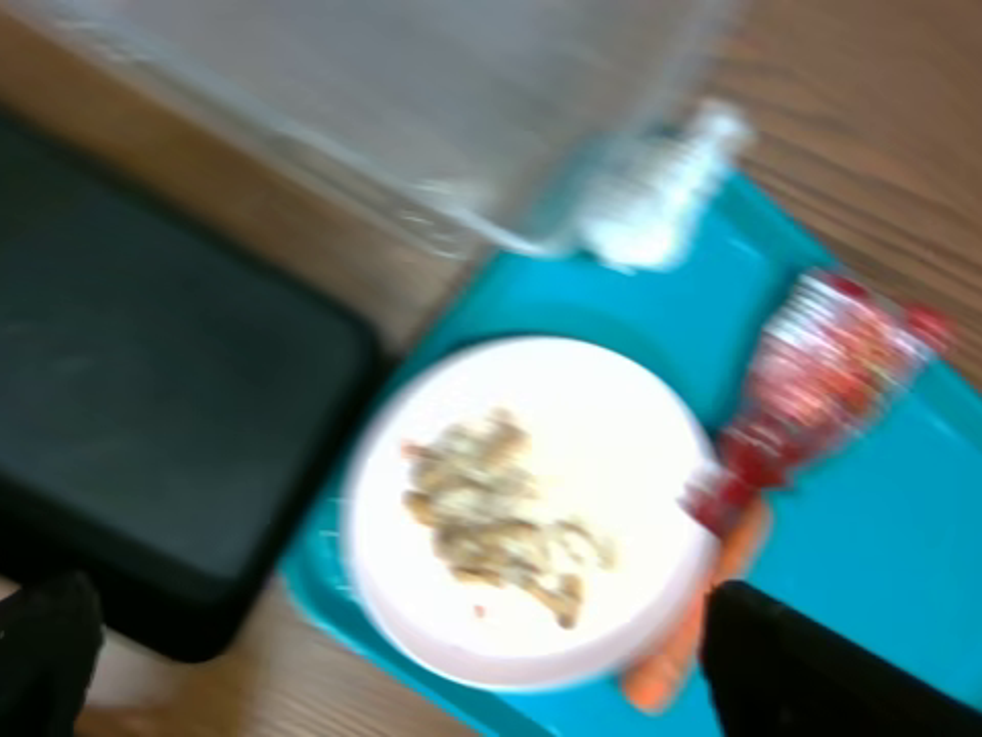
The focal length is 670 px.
From the jaws, how far left or right is the teal tray located at (907, 555) in cm? Answer in JSON. Positive means right. Answer: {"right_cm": 28.5}
Is the red wrapper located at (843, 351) still farther away than 52 centimeters along the line the tool tip is pointing? Answer in JSON. Answer: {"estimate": false}
Horizontal alignment with the black tray located at (43, 377) requires moving which way, left or right? Answer in JSON. Answer: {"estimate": "left"}
Tell me whether the red wrapper sits left of the fingers. Answer in JSON. Answer: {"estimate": false}
Along the tool's pointing axis, how far past the tip is the teal tray located at (907, 555) in cm? Answer in JSON. Answer: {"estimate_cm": 21.8}
